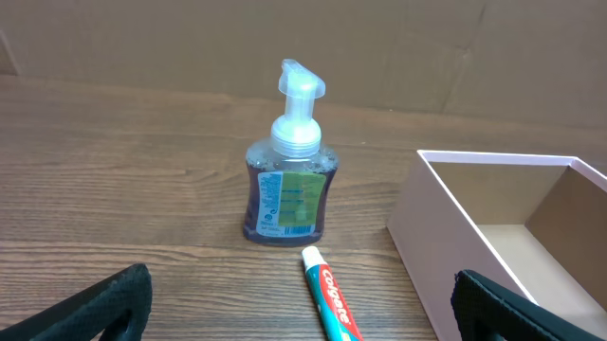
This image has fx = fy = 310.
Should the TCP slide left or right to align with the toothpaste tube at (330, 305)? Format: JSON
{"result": "right"}
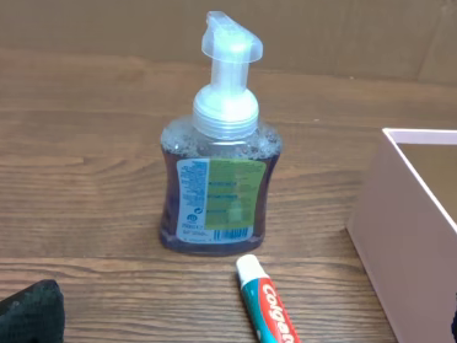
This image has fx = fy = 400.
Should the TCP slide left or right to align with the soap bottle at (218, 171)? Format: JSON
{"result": "left"}
